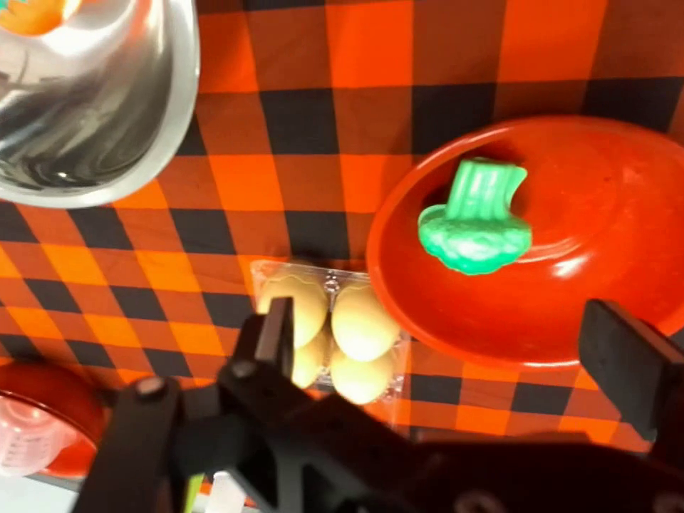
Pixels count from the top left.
Between the spot at pixel column 166, row 232 and the broccoli toy at pixel column 474, row 218, the object deeper in the scene is the spot at pixel column 166, row 232.
From the viewpoint of this photo, the red bowl at pixel column 635, row 285 is 277 millimeters away.
Along the camera's viewing axis, the stalk at pixel column 484, row 188 is 259 millimeters out.
From where the picture was taken, the spot at pixel column 7, row 464 is about 488 millimeters away.
Of the spot at pixel column 298, row 251 and the spot at pixel column 663, row 283, the one with the larger depth is the spot at pixel column 298, row 251.
